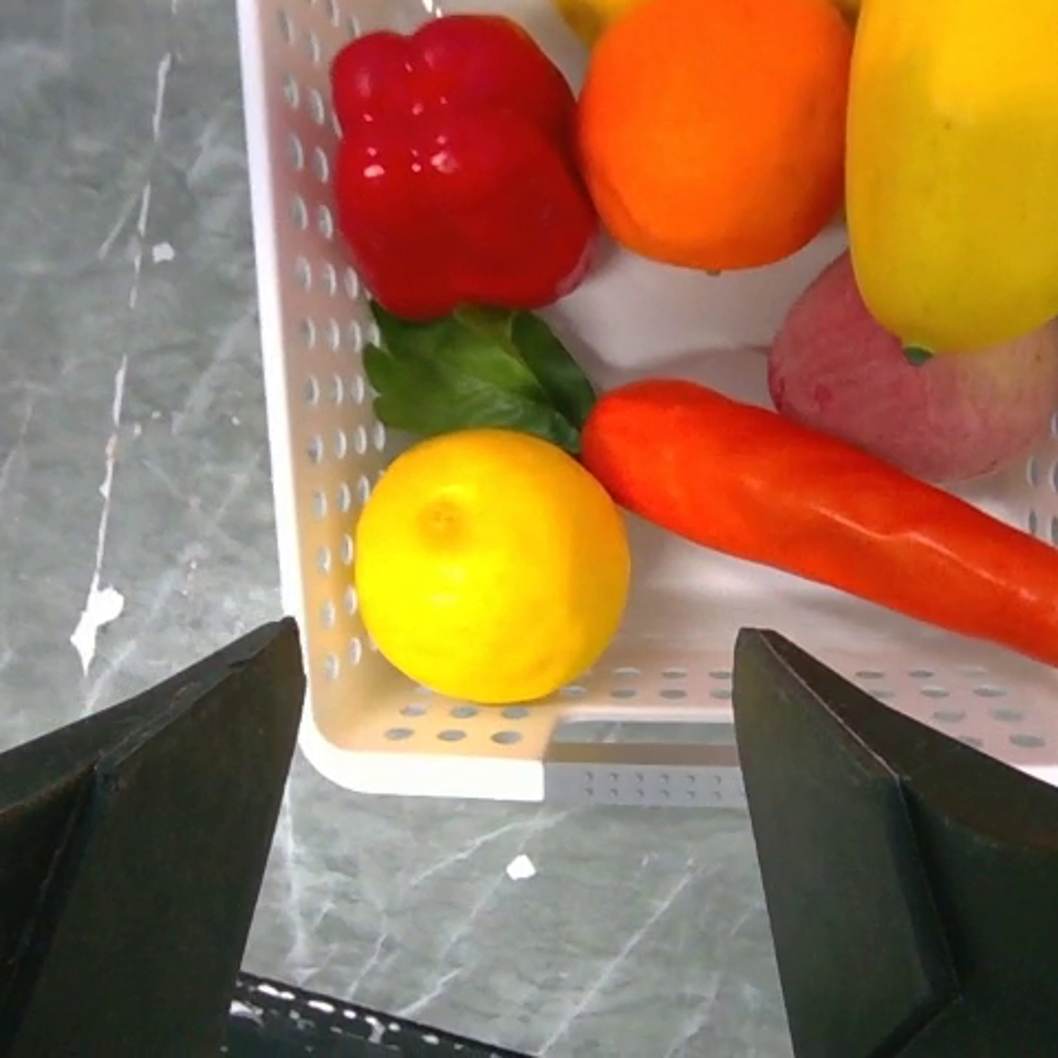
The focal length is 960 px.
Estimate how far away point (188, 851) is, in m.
0.103
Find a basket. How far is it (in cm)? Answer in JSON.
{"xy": [554, 759], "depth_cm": 24.2}
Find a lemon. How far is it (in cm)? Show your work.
Pixel: (488, 523)
Opposite edges: (492, 428), (492, 704)
Size in the image = 704 − 428 = 276 px
Physical size ≈ 7.3 cm
Depth = focal length × physical size ÷ size in the image = 960 × 7.3 ÷ 276 = 25.4 cm
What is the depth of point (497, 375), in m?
0.289
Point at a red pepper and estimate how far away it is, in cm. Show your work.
Pixel: (463, 199)
Opposite edges: (333, 191), (573, 147)
Size in the image = √((573 − 333)² + (191 − 147)²) = 244 px
Physical size ≈ 6.1 cm
Depth = focal length × physical size ÷ size in the image = 960 × 6.1 ÷ 244 = 24.0 cm
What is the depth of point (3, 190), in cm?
32.3
